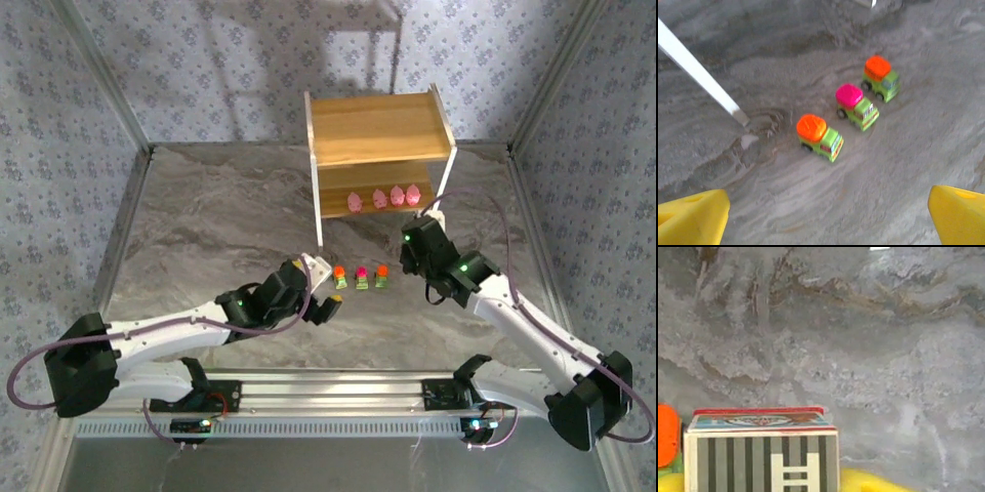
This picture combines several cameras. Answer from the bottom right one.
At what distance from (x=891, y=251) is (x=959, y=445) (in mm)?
113

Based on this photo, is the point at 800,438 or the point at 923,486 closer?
the point at 800,438

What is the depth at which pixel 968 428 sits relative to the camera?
274mm

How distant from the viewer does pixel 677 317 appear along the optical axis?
273 mm

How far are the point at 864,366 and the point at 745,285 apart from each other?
0.265ft

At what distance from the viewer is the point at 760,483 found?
0.080 meters

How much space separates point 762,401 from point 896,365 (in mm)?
75

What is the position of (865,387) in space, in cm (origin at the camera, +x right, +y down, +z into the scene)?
(2.3, 0.9, 27.4)

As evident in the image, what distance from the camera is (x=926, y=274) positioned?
28.7 cm

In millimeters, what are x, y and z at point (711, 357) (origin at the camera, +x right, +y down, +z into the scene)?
(-61, -7, 270)

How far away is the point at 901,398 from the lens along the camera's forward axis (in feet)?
0.899

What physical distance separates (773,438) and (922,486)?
0.656 ft

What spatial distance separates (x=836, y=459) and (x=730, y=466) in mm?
17

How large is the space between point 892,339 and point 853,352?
0.023m

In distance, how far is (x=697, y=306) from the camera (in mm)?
274

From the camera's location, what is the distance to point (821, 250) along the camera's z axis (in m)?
0.286

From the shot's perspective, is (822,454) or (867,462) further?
(867,462)

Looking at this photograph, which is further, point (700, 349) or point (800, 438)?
point (700, 349)

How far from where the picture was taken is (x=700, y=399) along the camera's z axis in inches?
10.45

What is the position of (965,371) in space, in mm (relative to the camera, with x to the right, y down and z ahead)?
(76, 0, 279)

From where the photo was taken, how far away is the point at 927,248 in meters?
0.291
